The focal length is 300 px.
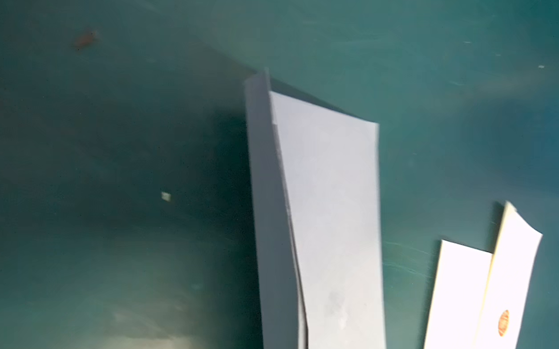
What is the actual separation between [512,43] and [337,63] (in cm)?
23.9

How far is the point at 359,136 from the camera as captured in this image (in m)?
0.20

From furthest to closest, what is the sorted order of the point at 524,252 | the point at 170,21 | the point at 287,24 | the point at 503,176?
1. the point at 524,252
2. the point at 503,176
3. the point at 287,24
4. the point at 170,21

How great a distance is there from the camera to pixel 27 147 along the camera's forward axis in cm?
11.9

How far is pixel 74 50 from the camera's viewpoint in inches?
5.01

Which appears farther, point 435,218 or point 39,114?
point 435,218

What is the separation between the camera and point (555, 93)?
14.22 inches

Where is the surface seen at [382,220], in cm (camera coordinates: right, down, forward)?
(7.5, 3.2, 21.0)

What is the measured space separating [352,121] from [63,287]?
16.9cm

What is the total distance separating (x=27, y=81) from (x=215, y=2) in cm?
8.4

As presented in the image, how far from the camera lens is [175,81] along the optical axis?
14.4 centimetres

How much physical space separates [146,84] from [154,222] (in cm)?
5.7

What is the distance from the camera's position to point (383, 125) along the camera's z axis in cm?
21.0

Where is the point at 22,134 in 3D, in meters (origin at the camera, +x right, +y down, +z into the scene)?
(-0.095, -0.013, 0.119)

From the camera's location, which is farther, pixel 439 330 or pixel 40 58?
pixel 439 330

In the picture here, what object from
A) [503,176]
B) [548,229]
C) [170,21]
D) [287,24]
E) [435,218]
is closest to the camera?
[170,21]

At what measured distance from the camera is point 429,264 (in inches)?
9.39

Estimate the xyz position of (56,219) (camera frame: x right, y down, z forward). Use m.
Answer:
(-0.087, 0.017, 0.122)

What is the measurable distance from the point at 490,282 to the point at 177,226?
315mm

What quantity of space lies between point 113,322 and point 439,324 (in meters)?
0.25

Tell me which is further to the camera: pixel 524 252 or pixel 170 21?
pixel 524 252

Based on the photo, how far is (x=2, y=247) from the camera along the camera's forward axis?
0.11 metres

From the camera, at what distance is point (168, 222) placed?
141 millimetres
